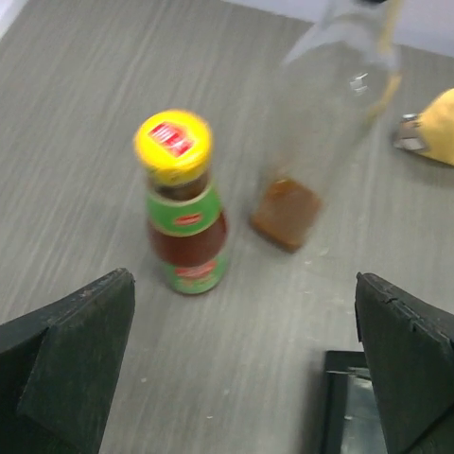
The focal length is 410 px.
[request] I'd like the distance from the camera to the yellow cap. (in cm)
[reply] The camera is separated from the yellow cap by 17.8 cm.
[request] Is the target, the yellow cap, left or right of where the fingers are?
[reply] Measured against the claw, the yellow cap lies left.
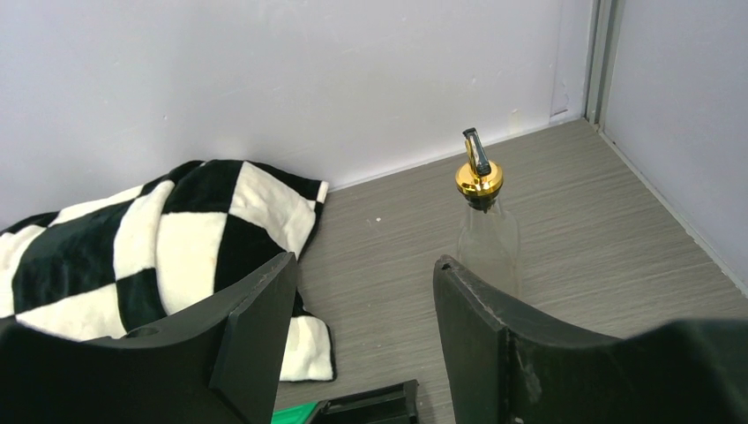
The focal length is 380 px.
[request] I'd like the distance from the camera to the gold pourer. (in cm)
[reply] The camera is separated from the gold pourer by 27.9 cm.
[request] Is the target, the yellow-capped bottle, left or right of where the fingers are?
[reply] Measured against the claw, the yellow-capped bottle lies right.
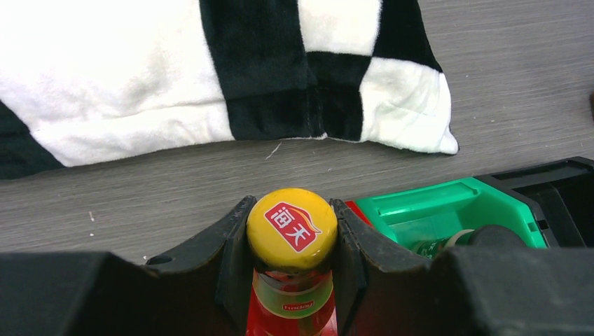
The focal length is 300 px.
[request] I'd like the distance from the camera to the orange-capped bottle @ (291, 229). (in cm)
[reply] The camera is separated from the orange-capped bottle by 10.5 cm.
